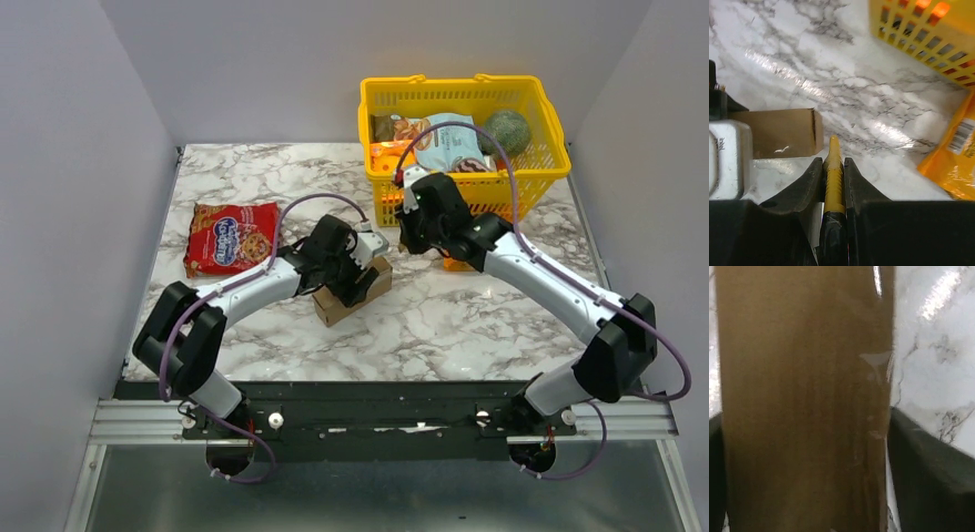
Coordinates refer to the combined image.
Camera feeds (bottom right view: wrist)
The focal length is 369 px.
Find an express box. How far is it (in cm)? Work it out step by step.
Location: (802, 375)
Endpoints: (720, 364), (890, 364)
Span in the image = 890 - 720 = 170 px
True span ≈ 4.9 cm
Distance from the camera = focal length × true span / span in the image = 369 × 4.9 / 170 = 10.6 cm
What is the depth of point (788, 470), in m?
0.112
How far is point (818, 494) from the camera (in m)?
0.112
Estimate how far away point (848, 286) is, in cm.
10.0
